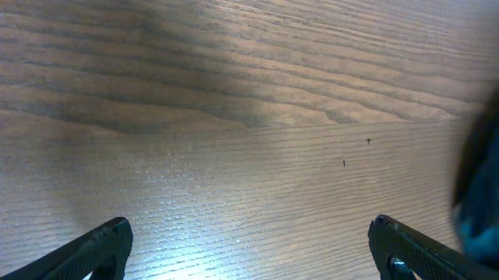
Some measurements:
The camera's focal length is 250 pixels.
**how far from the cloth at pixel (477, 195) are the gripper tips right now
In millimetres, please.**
324 mm.

